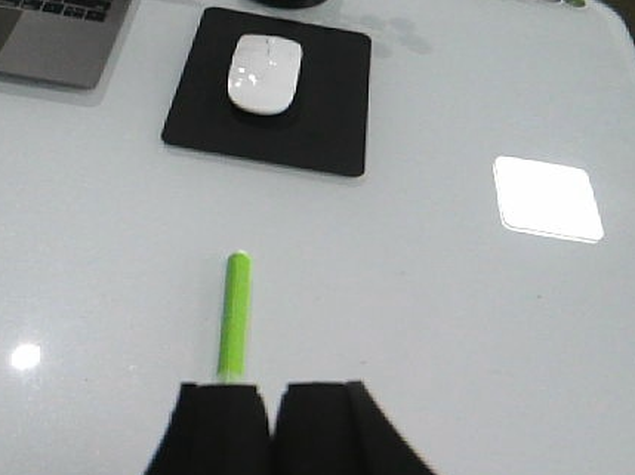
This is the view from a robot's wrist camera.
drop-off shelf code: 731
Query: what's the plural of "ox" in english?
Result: oxen
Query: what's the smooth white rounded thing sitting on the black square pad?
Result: it's a computer mouse.
Query: camera to the surface at (461, 358) distance pls
Result: I'd say 481 millimetres.
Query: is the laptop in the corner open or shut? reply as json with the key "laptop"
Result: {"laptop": "open"}
Query: Let me know the depth of the surface at (318, 154).
Result: It's roughly 586 millimetres from the lens.
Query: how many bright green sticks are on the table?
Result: there's just one bright green stick.
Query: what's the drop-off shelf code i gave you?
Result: the drop-off shelf code is 731.
Query: What's the camera's distance to the green marker at (233, 314)?
Result: 459 millimetres, roughly.
Query: Work out how far the surface at (246, 381) is from the green marker at (233, 314).
Result: Approximately 44 millimetres.
